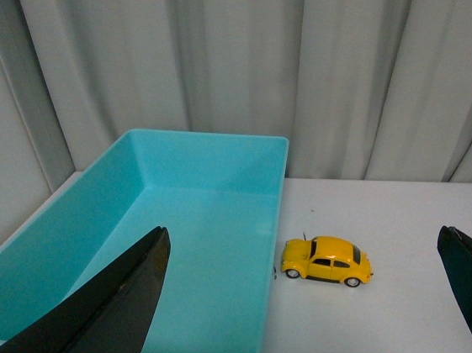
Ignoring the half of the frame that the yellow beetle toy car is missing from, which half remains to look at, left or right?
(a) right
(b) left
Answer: a
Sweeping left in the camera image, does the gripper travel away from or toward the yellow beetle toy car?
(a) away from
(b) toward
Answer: a
